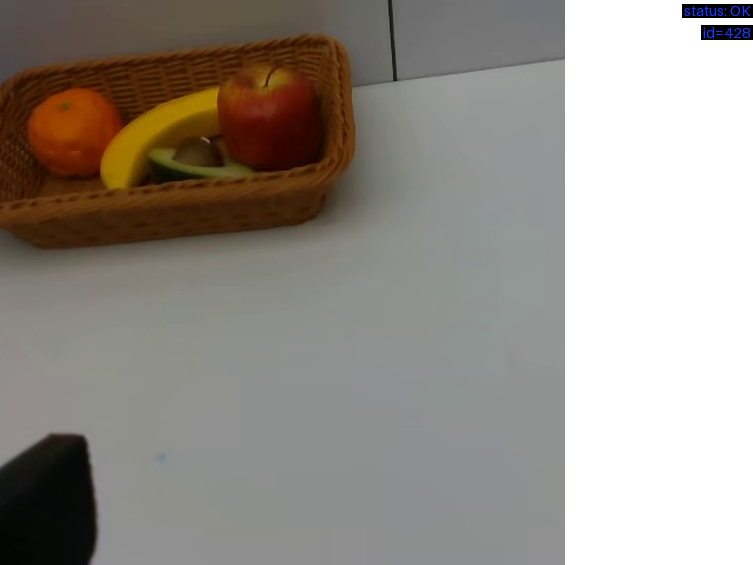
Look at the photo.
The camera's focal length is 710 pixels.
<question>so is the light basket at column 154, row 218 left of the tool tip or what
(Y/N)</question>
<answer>Y</answer>
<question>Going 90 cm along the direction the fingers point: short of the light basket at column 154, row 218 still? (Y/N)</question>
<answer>N</answer>
